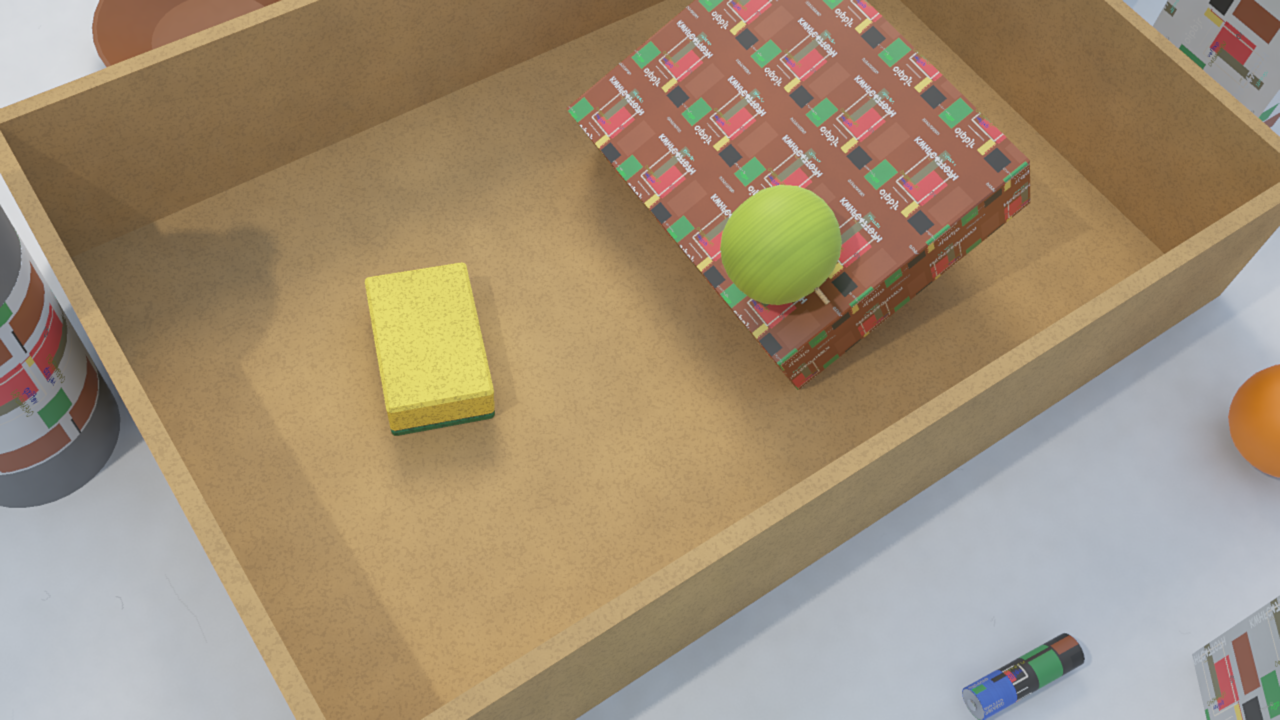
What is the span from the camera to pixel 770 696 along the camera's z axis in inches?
24.87

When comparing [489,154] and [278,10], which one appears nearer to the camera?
[278,10]

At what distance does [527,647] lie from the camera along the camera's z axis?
63.2 centimetres

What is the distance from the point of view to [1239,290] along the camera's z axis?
78.9 cm

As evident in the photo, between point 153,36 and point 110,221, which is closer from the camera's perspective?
point 110,221

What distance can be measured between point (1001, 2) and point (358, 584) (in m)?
0.548

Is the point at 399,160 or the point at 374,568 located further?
the point at 399,160

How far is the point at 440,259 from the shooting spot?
0.750 metres

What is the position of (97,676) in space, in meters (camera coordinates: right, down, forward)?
(-0.268, 0.156, 0.611)

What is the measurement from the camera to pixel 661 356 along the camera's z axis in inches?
28.63

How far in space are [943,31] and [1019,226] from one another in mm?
167

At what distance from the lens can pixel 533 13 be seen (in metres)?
0.807

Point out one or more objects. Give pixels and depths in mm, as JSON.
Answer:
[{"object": "box", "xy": [818, 132], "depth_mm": 697}, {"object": "battery", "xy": [1023, 676], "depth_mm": 628}]

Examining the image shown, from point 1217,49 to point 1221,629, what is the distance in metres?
0.376

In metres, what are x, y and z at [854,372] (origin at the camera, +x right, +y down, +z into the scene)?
(0.127, 0.007, 0.732)

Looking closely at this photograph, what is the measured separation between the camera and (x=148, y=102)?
2.221 ft

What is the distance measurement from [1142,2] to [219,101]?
661mm

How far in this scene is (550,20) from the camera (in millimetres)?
822
